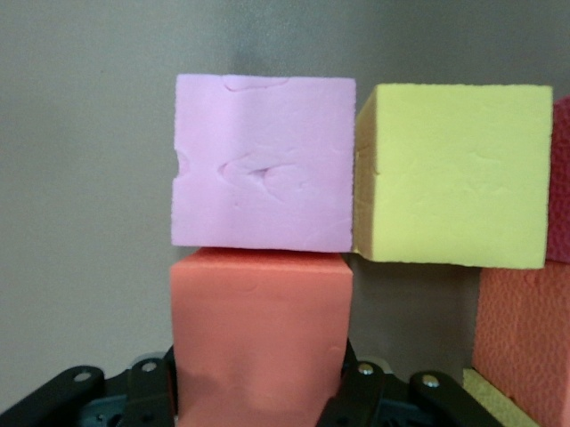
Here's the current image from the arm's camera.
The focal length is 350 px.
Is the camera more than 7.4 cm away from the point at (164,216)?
yes
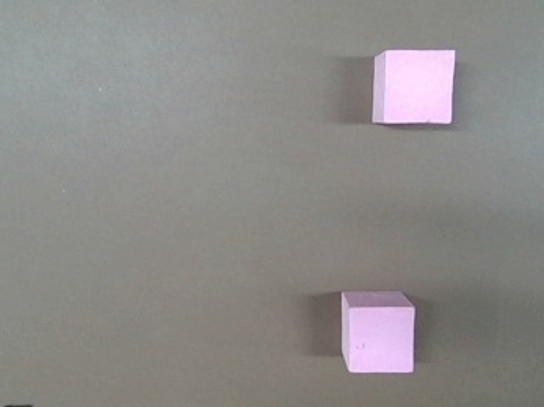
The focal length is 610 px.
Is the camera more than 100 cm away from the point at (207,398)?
no
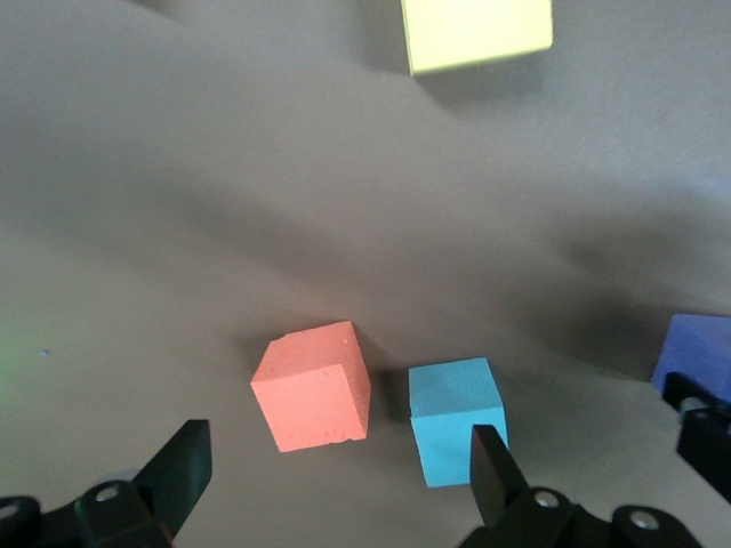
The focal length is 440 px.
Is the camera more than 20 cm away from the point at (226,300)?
yes
